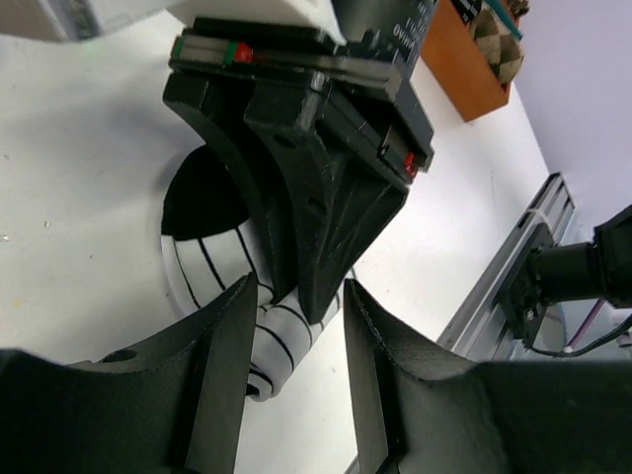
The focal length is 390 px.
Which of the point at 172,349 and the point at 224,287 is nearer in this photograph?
the point at 172,349

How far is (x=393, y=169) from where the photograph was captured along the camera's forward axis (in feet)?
0.513

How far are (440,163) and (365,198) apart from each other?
23.5 cm

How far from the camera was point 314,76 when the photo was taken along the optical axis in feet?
0.320

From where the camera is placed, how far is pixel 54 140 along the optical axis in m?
0.154

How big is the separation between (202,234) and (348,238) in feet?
0.216

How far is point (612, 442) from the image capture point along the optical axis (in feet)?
0.097

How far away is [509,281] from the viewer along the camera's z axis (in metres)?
0.394

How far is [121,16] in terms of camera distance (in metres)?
0.071

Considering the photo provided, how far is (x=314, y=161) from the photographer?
0.375 ft

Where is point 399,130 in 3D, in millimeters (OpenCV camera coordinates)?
(33, -42, 149)

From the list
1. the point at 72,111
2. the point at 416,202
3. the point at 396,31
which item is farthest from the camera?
the point at 416,202

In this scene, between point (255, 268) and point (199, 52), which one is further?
point (255, 268)

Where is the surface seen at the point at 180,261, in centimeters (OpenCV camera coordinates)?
(-5.8, 0.9, 16.8)

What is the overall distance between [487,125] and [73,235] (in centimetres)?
47.1

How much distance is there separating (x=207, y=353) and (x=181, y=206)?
10.2 centimetres

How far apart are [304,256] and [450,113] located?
1.074 feet

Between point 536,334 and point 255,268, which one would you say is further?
point 536,334

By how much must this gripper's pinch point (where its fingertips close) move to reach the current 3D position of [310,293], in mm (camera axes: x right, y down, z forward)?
(4, 7, 25)

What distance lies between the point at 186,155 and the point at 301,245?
0.266 ft

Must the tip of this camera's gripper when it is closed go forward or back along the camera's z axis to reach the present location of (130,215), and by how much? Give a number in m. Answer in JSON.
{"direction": "forward", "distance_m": 0.019}

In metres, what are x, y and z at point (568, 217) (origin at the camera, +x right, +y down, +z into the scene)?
(0.410, -0.035, 0.618)

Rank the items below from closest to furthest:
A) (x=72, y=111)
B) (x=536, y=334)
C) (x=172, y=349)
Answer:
(x=172, y=349)
(x=72, y=111)
(x=536, y=334)

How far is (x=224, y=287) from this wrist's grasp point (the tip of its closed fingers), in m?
0.050

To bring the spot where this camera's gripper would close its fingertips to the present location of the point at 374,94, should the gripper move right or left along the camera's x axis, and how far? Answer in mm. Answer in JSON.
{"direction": "right", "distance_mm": 22}

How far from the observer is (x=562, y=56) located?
0.577m

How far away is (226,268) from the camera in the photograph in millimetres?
181
